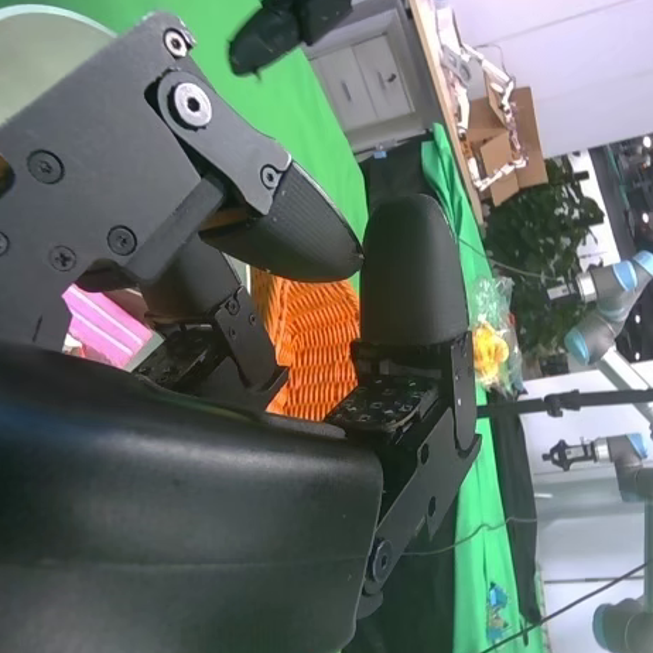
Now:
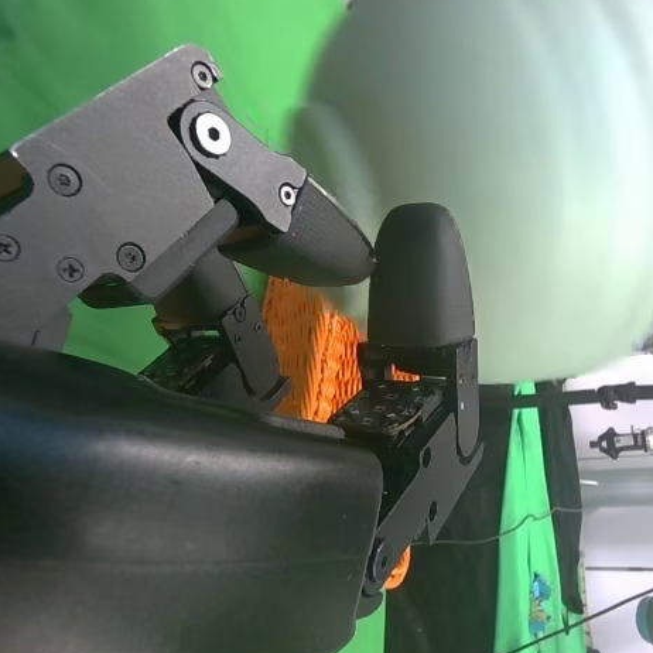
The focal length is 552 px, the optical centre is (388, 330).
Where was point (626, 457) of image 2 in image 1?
[577, 468]
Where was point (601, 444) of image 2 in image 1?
[553, 456]
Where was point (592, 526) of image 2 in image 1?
[548, 539]
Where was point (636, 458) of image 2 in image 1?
[587, 469]
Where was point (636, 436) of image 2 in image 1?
[586, 447]
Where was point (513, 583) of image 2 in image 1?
[470, 590]
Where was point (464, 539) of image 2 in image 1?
[420, 550]
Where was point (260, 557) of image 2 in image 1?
on the gripper
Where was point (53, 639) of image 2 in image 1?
on the gripper
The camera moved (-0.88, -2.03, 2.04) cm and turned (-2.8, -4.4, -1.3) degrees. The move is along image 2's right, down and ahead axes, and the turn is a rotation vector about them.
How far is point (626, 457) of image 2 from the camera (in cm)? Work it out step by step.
Match in image 1: (577, 468)
Lens distortion: small
With the camera's turn undone = (577, 468) rotated by (2.8, 4.4, 1.3) degrees = (620, 448)
Parallax in y = 448 - 457 = -9 px, too small to triangulate
Depth ≈ 151.0 cm
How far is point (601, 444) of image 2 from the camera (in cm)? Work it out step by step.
Match in image 1: (553, 456)
Lens distortion: small
With the camera's turn undone = (553, 456) rotated by (2.8, 4.4, 1.3) degrees = (596, 435)
Parallax in y = 435 - 444 = -9 px, too small to triangulate
Depth ≈ 149.9 cm
